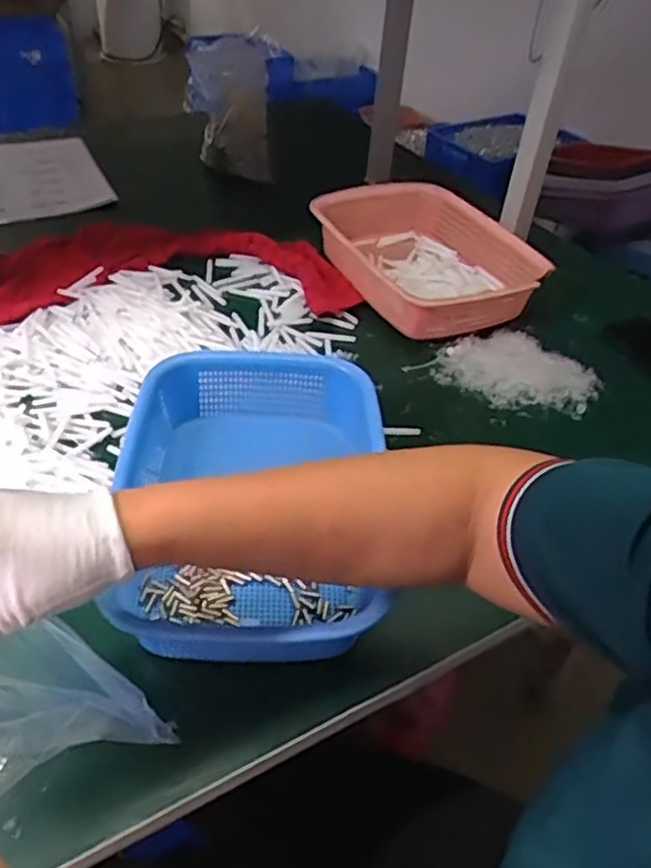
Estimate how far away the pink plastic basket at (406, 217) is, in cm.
87.6
